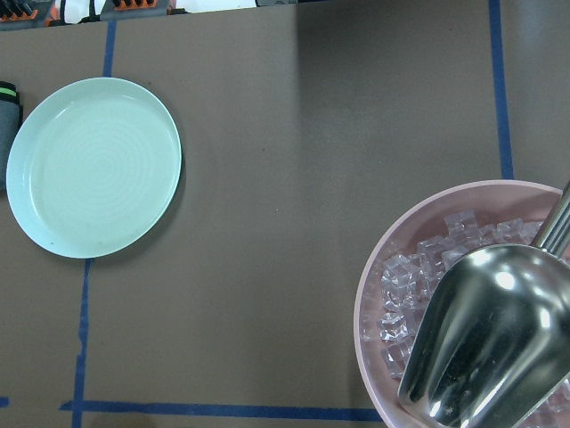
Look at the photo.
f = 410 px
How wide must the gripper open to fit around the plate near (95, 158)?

18.7cm.

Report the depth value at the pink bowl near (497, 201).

30.8cm.

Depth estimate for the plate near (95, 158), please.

43.1cm.

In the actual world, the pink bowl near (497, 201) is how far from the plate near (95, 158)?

38.1cm.

